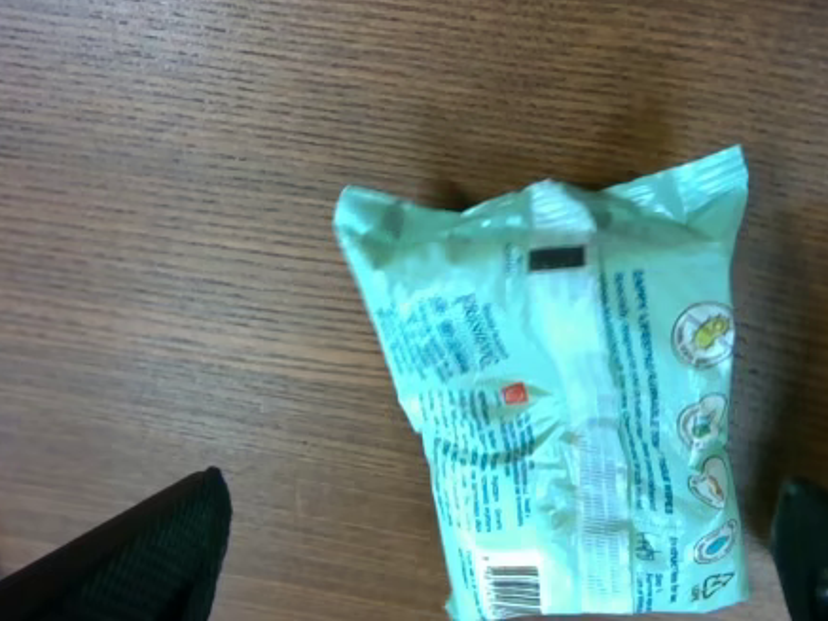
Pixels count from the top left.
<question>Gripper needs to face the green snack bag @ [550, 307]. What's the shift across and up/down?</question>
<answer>Needs 0.4 inches right and 0.8 inches up to point at the green snack bag @ [550, 307].</answer>
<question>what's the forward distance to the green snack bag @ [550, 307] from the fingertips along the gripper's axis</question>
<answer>1.1 inches ahead.</answer>
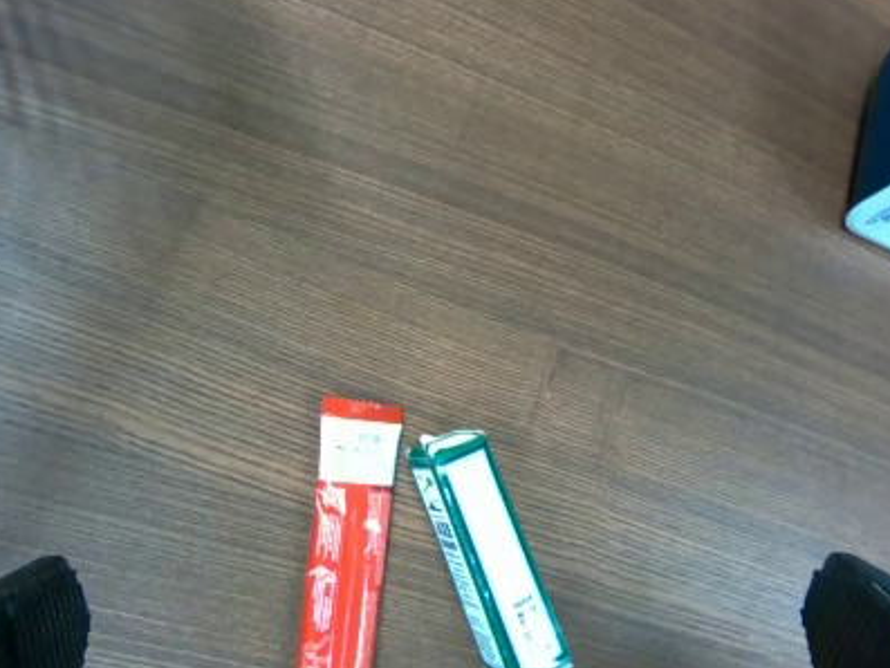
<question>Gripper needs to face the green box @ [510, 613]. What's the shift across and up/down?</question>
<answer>Needs 0.9 inches right and 5.4 inches down to point at the green box @ [510, 613].</answer>
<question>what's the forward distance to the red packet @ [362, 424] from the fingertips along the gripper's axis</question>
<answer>6.8 inches ahead.</answer>
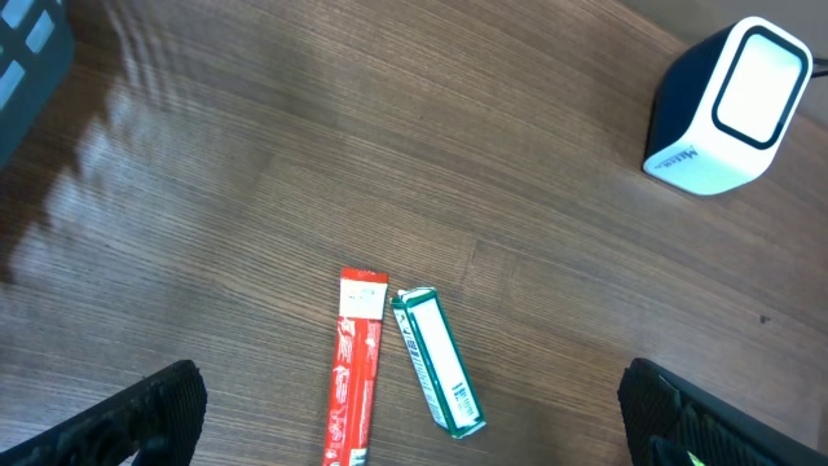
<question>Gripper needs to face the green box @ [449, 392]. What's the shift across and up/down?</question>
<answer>Needs 0.9 inches right and 5.4 inches down to point at the green box @ [449, 392].</answer>
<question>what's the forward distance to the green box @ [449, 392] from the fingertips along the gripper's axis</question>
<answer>4.9 inches ahead.</answer>
